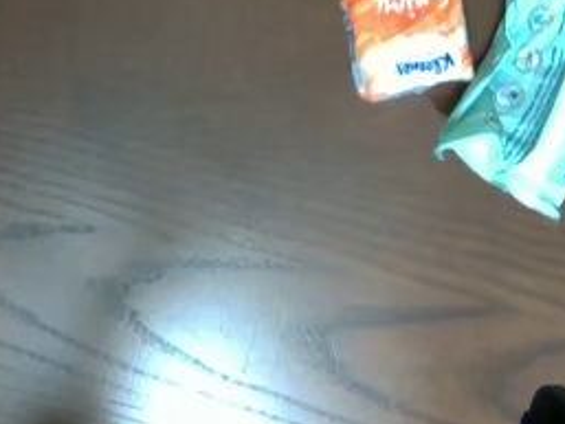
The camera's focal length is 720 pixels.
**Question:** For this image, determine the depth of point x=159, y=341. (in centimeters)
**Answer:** Depth: 39.3 cm.

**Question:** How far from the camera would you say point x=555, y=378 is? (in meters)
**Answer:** Approximately 0.410 m.

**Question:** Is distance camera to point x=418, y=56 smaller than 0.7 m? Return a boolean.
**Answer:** True

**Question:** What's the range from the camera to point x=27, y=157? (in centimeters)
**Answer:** About 36.4 cm.

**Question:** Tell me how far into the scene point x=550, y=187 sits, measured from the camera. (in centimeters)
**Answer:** It's 36.4 cm away.

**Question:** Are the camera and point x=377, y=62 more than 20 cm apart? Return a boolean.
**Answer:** True

